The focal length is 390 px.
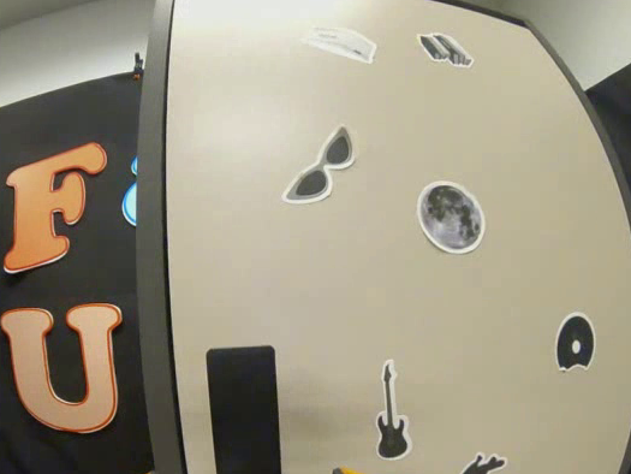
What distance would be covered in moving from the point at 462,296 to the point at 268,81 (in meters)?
0.19

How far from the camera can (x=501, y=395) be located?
0.20 metres

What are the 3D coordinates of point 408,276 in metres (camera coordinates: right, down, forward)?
(0.051, 0.022, 0.209)

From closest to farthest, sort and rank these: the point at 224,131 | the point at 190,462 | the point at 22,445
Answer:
the point at 190,462 < the point at 224,131 < the point at 22,445

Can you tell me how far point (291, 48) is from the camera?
24.6cm

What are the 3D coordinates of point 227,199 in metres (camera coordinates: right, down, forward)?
(-0.046, -0.024, 0.208)

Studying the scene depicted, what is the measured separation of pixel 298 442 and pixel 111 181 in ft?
2.54

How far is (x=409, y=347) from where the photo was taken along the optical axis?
0.652ft

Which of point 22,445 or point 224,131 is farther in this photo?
point 22,445

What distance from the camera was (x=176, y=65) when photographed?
0.23 m

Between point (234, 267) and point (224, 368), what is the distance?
0.195 feet

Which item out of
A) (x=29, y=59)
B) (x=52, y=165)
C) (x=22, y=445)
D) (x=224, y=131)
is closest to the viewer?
(x=224, y=131)

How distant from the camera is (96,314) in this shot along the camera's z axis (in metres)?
0.67

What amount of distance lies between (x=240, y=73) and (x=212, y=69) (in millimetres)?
20

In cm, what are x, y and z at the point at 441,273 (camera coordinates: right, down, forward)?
(7.1, 2.1, 21.3)

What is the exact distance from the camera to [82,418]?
608mm

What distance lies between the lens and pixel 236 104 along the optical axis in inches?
8.91

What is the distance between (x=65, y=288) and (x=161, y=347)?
664 mm

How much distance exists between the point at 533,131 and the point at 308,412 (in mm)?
271

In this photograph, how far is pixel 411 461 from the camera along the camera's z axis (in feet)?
0.59

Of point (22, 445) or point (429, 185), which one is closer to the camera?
point (429, 185)

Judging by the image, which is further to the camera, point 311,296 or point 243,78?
point 243,78

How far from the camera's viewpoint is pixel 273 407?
17.9 centimetres
